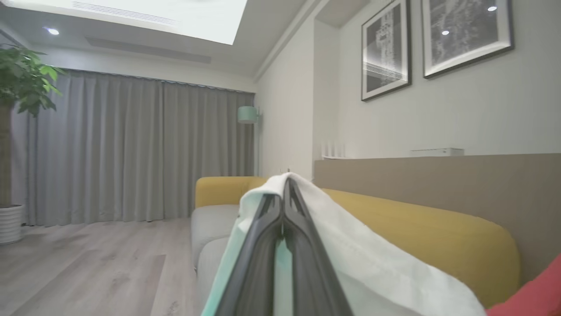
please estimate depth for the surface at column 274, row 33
2.45 meters
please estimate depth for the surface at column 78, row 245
1.98 meters
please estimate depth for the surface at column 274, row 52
2.64 meters
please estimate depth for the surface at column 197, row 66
3.18 meters
